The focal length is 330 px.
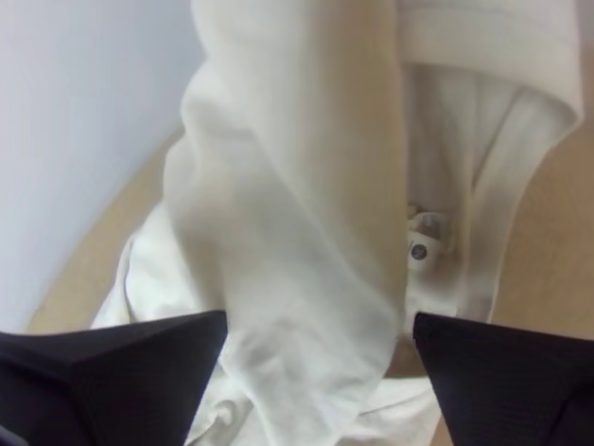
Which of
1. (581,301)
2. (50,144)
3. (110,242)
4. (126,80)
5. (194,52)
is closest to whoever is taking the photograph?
(581,301)

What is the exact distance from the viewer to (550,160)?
18.4 centimetres

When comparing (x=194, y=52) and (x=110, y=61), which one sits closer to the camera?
(x=110, y=61)

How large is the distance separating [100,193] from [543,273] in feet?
1.687

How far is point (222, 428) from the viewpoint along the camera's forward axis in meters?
0.148

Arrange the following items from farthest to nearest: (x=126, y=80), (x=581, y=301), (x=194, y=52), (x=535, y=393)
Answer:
(x=194, y=52) > (x=126, y=80) > (x=581, y=301) > (x=535, y=393)

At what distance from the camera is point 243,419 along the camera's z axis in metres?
0.146

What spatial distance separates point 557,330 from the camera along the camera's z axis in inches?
4.81

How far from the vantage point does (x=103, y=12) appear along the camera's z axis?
0.330m

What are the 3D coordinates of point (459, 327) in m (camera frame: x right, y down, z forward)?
(0.043, 0.027, 0.076)

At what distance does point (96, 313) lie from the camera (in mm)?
235

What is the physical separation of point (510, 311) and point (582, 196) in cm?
10.7

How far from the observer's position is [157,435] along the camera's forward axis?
63 mm

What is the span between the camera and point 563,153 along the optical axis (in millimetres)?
183

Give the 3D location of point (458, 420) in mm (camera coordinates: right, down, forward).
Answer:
(46, 57, 73)

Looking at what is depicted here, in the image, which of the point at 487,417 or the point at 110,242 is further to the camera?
the point at 110,242

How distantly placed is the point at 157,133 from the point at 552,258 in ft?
1.706

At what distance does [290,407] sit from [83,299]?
237 mm

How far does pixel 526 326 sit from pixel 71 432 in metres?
0.183

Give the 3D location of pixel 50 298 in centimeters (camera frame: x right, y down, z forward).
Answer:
(-27.1, 7.8, 27.4)

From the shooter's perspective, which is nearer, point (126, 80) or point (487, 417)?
point (487, 417)

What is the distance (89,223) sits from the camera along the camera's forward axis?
16.23 inches

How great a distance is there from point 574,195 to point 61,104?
55.0cm
